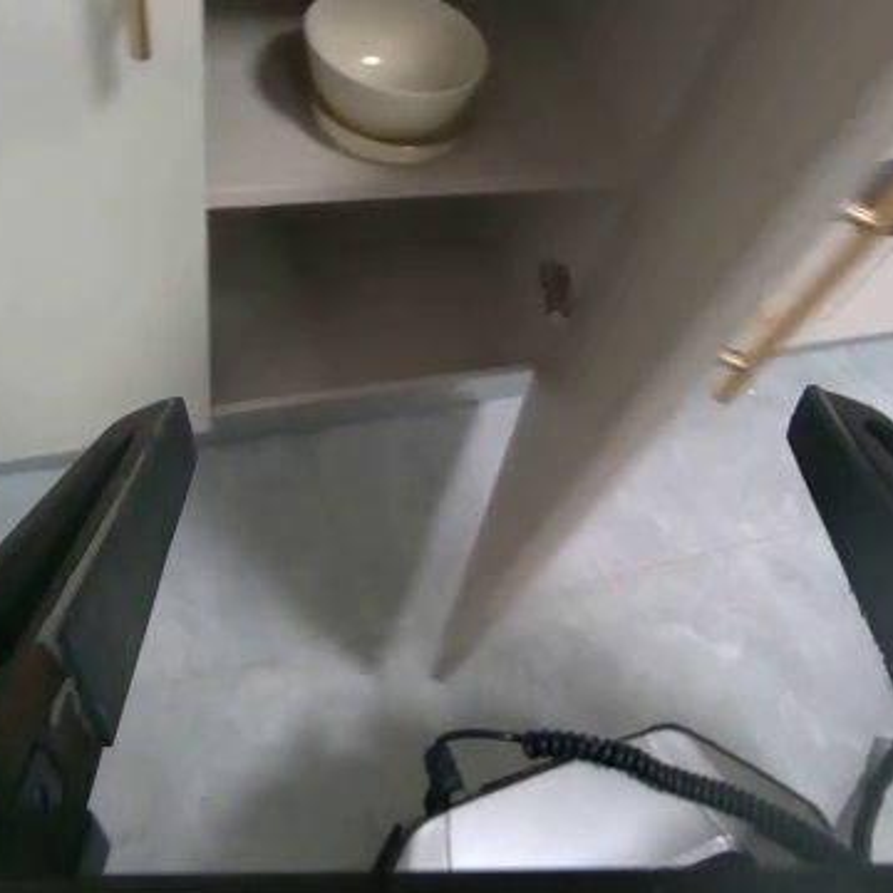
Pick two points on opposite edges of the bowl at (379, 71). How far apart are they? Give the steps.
Actual size ≈ 13.3 cm
Opposite edges: (311, 71), (487, 71)
Size in pixels = 487 − 311 = 176 px
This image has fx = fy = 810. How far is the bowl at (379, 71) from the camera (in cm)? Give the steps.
Distance from the camera = focal length × actual size / size in pixels = 810 × 13.3 / 176 = 61.2 cm
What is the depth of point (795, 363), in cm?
119.8
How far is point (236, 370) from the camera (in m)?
0.809
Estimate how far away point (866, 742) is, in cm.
94.5
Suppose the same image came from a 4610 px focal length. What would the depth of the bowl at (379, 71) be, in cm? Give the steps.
Distance from the camera = focal length × actual size / size in pixels = 4610 × 13.3 / 176 = 348.4 cm
